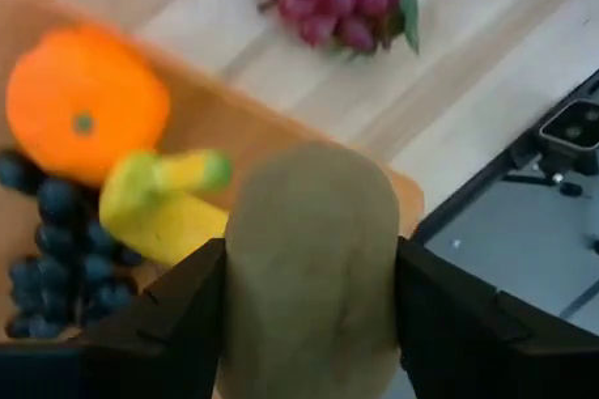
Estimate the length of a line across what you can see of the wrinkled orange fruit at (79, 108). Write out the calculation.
Actual span ≈ 6.6 cm
Edges: (27, 155), (139, 56)
Span in pixels = √((139 - 27)² + (155 - 56)²) = 149 px
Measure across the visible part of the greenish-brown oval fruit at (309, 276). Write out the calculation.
Actual span ≈ 3.6 cm
Edges: (227, 276), (392, 278)
Span in pixels = √((392 - 227)² + (278 - 276)²) = 165 px
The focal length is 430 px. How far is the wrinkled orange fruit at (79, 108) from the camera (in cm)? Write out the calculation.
Distance = focal length · actual span / span in pixels = 430 · 6.6 / 149 = 19.0 cm
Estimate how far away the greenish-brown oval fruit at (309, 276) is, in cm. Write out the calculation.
Distance = focal length · actual span / span in pixels = 430 · 3.6 / 165 = 9.4 cm
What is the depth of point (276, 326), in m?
0.09
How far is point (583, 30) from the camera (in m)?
0.31
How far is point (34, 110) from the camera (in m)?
0.18
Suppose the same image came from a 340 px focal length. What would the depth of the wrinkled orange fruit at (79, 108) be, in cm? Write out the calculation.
Distance = focal length · actual span / span in pixels = 340 · 6.6 / 149 = 15.1 cm
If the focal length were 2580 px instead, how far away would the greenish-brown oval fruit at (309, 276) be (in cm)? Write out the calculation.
Distance = focal length · actual span / span in pixels = 2580 · 3.6 / 165 = 56.3 cm
